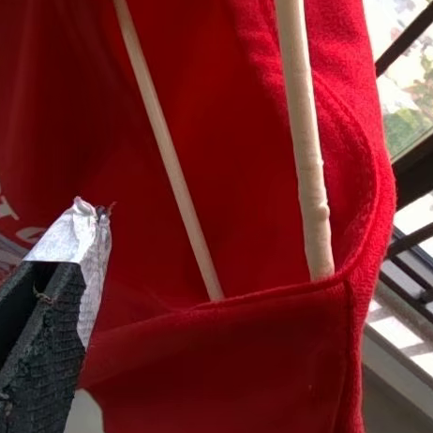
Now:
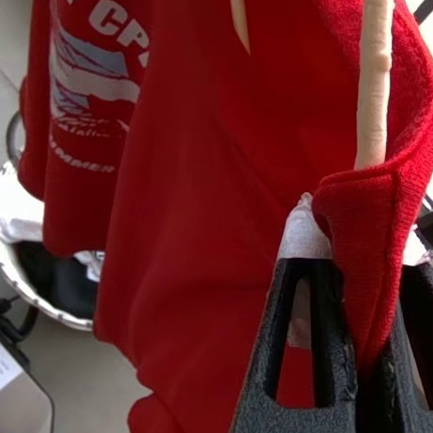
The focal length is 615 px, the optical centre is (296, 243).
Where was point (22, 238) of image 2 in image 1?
out of view
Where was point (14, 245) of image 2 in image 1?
out of view
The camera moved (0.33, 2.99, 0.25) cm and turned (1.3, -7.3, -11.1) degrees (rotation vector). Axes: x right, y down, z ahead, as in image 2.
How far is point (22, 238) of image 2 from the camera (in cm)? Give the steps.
Same point in image 1: out of view, so can't triangulate
Estimated depth ≈ 96.8 cm
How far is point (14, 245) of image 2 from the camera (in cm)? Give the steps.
Same point in image 1: out of view, so can't triangulate
Estimated depth ≈ 98.6 cm
